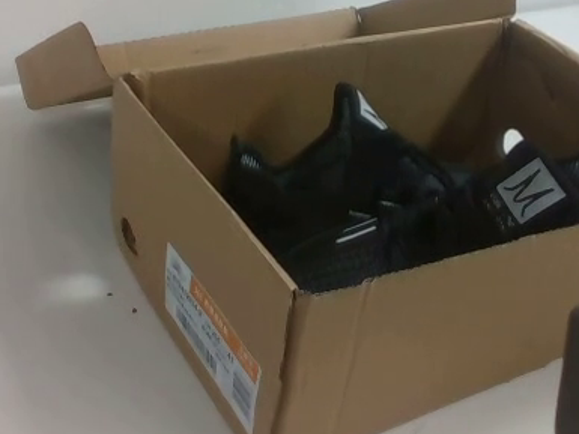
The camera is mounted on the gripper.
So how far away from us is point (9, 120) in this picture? 0.725 m.
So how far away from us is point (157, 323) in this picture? 0.556 m.
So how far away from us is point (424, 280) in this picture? 0.436 m.
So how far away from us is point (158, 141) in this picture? 0.496 m.
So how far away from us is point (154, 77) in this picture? 0.547 m.
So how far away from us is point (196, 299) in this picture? 0.494 m.
